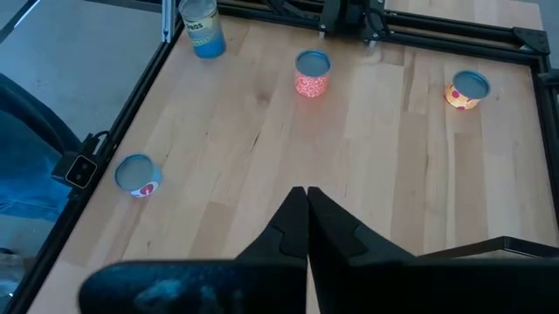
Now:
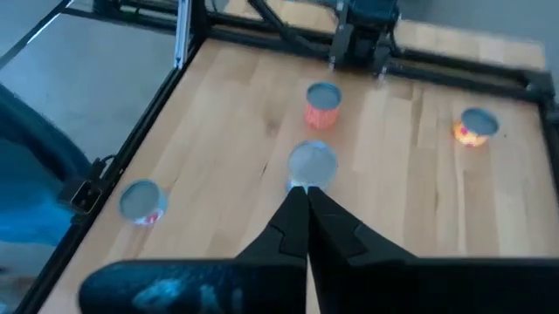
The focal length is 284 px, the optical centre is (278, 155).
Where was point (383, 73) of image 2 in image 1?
[375, 40]
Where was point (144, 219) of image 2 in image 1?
[140, 191]
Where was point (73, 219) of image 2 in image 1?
[70, 194]
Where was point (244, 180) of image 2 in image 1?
[236, 150]
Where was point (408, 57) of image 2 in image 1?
[399, 21]
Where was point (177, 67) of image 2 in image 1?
[166, 41]
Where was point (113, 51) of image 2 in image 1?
[102, 32]
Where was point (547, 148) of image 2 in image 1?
[538, 109]
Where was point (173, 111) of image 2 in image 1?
[163, 86]
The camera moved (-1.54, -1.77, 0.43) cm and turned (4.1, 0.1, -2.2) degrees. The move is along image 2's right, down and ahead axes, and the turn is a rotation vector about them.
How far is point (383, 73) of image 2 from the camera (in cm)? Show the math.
In image 1: (375, 40)
Lens distortion: small
With the camera's turn undone = (375, 40) rotated by (-4.1, -0.1, 2.2) degrees = (376, 67)
Parallax in x = 376 − 383 = -7 px, too small to triangulate
Estimated depth ≈ 59.5 cm
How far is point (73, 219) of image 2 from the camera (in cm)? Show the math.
In image 1: (70, 194)
Lens distortion: small
With the camera's turn undone = (70, 194) rotated by (-4.1, -0.1, 2.2) degrees = (65, 207)
Parallax in y = 207 − 219 = -12 px
Pixels from centre = 207 − 155 = 52 px
Depth = (focal length × move down − pixels from centre × move ahead) / parallax = (284 × (-1.77) − 52 × 0.43) / (-12) = (-502.68 − 22.36) / (-12) = -525.04 / (-12) = 43.8 cm
